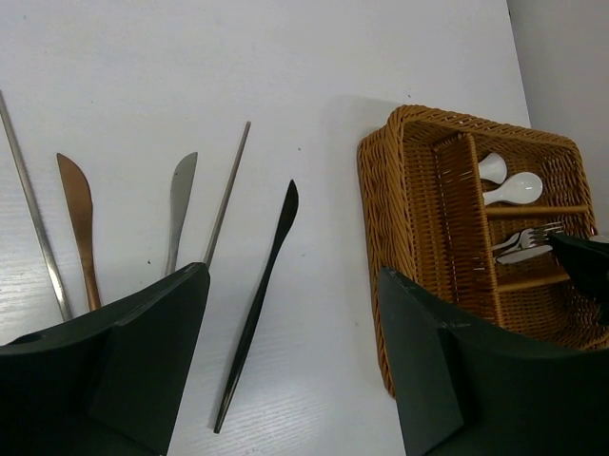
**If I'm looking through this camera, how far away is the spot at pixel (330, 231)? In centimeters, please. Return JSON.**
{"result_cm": 35.4}

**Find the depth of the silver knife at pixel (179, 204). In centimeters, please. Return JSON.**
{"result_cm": 28.1}

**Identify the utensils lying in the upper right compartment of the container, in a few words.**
White or silver spoons

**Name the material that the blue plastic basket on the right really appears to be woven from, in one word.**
Wicker

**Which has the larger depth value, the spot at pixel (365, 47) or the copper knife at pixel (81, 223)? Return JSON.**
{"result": "spot at pixel (365, 47)"}

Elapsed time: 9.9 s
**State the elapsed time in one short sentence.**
The elapsed time is 9.9 s.

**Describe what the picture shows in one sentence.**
Several slender utensils, including copper, silver and black knives, lie on a white surface beside a brown wicker basket holding spoons and forks, with dark gripper fingers in the foreground.

